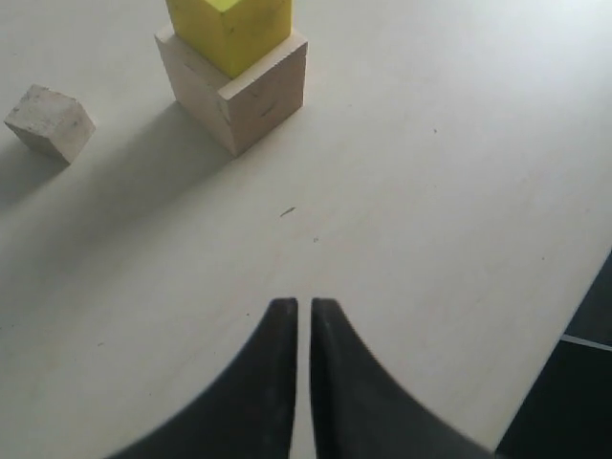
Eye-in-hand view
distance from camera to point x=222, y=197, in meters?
0.378 meters
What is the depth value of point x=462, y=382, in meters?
0.331 meters
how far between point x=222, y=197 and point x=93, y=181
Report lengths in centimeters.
10.3 centimeters
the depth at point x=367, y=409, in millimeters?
70 millimeters
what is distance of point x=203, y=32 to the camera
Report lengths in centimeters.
30.6 centimeters
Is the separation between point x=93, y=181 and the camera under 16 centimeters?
No
